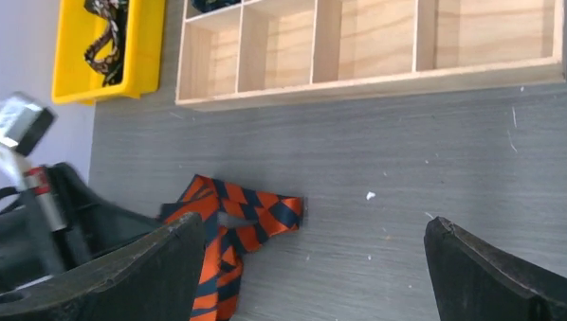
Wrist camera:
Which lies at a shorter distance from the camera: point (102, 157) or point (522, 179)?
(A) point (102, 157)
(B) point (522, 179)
B
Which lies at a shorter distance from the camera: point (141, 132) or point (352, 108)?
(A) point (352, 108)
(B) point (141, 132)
A
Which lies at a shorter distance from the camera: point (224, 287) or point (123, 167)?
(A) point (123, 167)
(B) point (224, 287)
B
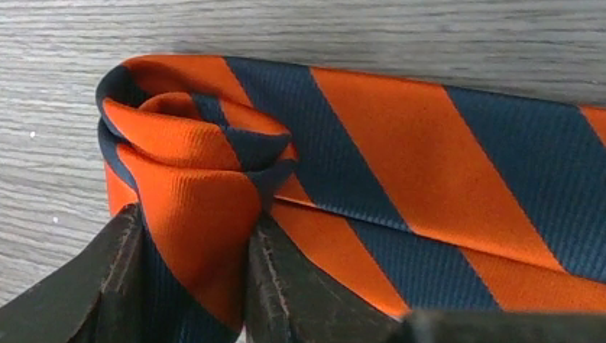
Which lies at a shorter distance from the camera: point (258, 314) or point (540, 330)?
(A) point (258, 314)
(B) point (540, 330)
B
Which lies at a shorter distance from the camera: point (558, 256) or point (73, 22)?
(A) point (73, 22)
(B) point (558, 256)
B
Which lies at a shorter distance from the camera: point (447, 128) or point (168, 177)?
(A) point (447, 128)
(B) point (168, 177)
B
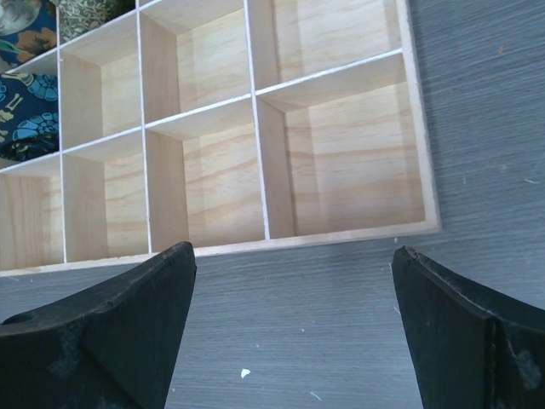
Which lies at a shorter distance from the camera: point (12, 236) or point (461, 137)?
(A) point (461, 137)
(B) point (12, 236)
A
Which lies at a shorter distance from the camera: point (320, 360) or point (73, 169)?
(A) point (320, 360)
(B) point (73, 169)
A
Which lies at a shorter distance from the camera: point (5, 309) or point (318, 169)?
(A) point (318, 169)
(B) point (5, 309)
A
